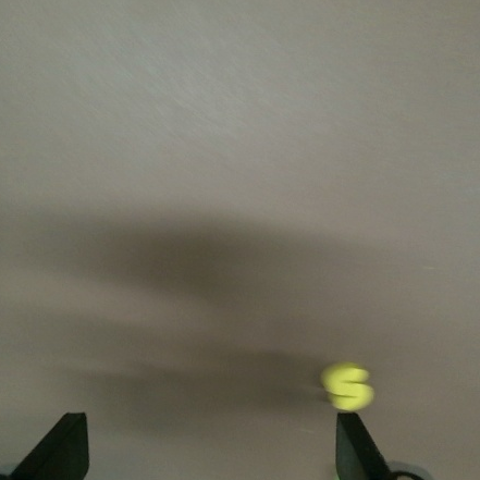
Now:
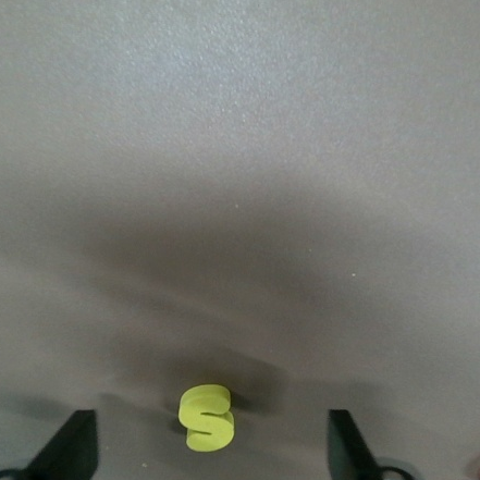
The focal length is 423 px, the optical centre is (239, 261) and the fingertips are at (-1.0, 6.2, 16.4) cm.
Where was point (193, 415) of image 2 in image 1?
[337, 384]
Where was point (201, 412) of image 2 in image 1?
[344, 381]
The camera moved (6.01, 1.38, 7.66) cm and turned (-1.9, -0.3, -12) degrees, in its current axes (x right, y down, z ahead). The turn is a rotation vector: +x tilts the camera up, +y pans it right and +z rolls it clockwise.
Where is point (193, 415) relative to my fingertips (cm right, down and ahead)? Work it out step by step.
Match in image 1: (337, 384)
Lens distortion: small
Corrected for the turn = (337, 384) rotated by (1.9, 0.3, 12) degrees = (312, 387)
Disparity in x = 312 - 193 = 119 px
Pixels from centre = 312 - 239 = 73 px
Depth = (focal length * move right - pixels from centre * move ahead) / disparity = (423 * 6.01 - 73 * 7.66) / 119 = (2542.23 - 559.18) / 119 = 1983.05 / 119 = 16.7 cm
Right of the camera = (x - centre x) * depth / focal length = (193 - 239) * 16.7 / 423 = -1.8 cm
Down from the camera = (y - centre y) * depth / focal length = (415 - 261) * 16.7 / 423 = 6.1 cm
From the fingertips = (right, down, depth) - fingertips = (-1.8, 6.1, 16.7) - (-1.0, 6.2, 16.4) = (-0.8, -0.1, 0.3) cm
Would the fingertips close on that exact spot? yes
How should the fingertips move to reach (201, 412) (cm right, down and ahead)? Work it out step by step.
Match in image 1: (344, 381)
Lens distortion: small
Corrected for the turn = (344, 381) rotated by (1.9, 0.3, 12) degrees = (320, 385)
Disparity in x = 320 - 201 = 119 px
Pixels from centre = 320 - 239 = 81 px
Depth = (focal length * move right - pixels from centre * move ahead) / disparity = (423 * 6.01 - 81 * 7.66) / 119 = (2542.23 - 620.46) / 119 = 1921.77 / 119 = 16.1 cm
Right of the camera = (x - centre x) * depth / focal length = (201 - 239) * 16.1 / 423 = -1.4 cm
Down from the camera = (y - centre y) * depth / focal length = (412 - 261) * 16.1 / 423 = 5.7 cm
From the fingertips = (right, down, depth) - fingertips = (-1.4, 5.7, 16.1) - (-1.0, 6.2, 16.4) = (-0.4, -0.5, -0.3) cm
Would the fingertips close on that exact spot? yes
